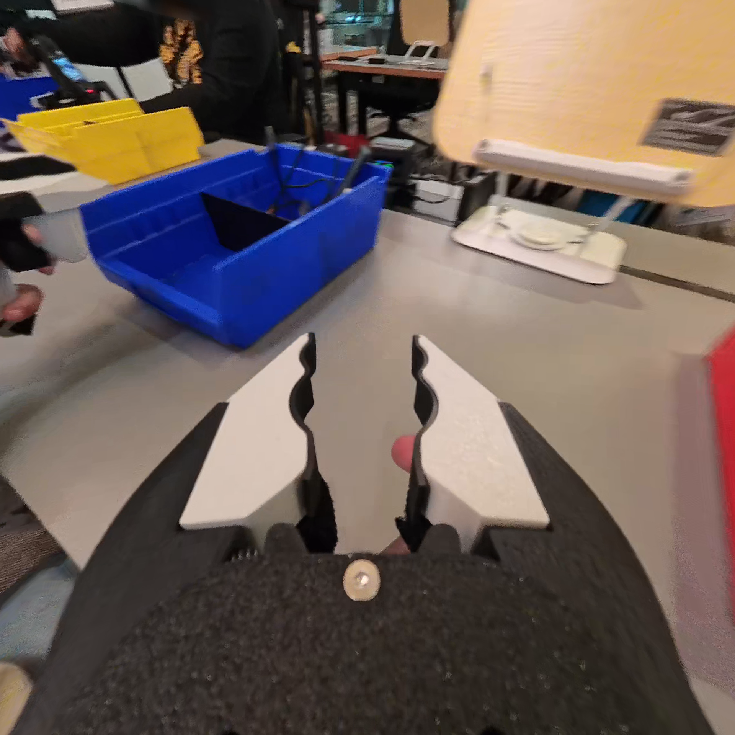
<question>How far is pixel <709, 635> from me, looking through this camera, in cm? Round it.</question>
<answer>That's 18 cm.</answer>
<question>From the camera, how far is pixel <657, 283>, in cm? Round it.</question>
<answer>Around 41 cm.</answer>
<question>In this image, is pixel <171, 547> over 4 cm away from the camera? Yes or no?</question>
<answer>yes</answer>
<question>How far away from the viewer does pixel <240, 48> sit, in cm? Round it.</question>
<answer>87 cm from the camera.</answer>
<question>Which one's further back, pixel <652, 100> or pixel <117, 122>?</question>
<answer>Pixel <117, 122>, by depth.</answer>
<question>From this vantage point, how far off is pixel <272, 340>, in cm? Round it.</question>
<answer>Roughly 33 cm.</answer>
